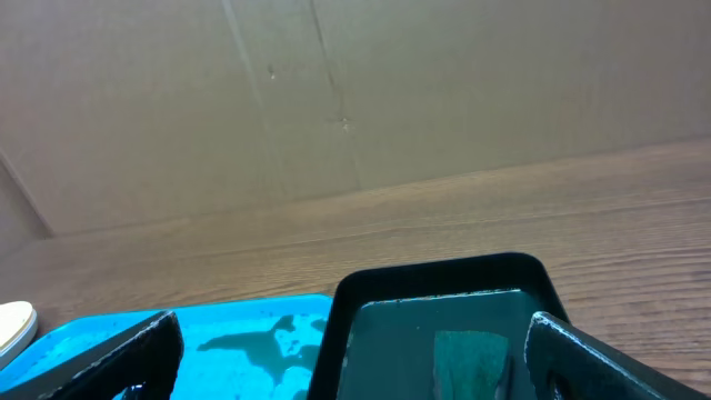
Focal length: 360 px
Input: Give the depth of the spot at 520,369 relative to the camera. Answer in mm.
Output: 265 mm
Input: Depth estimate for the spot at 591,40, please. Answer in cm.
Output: 50.2 cm
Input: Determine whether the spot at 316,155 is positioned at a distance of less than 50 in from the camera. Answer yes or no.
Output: yes
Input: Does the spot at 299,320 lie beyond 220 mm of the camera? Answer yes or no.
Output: yes
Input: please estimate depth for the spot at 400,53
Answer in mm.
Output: 556 mm
